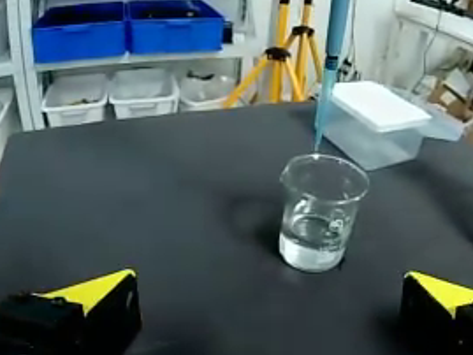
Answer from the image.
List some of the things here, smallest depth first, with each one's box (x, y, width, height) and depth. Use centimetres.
1. clear glass beaker: [280, 153, 89, 119], 29.5 cm
2. white plastic bin: [324, 81, 107, 89], 41.9 cm
3. blue plastic bin: [32, 2, 95, 61], 132.1 cm
4. blue plastic bin: [127, 0, 98, 54], 143.7 cm
5. white plastic bin: [42, 74, 67, 53], 168.2 cm
6. white plastic bin: [109, 69, 70, 51], 180.6 cm
7. white plastic bin: [179, 74, 57, 38], 186.0 cm

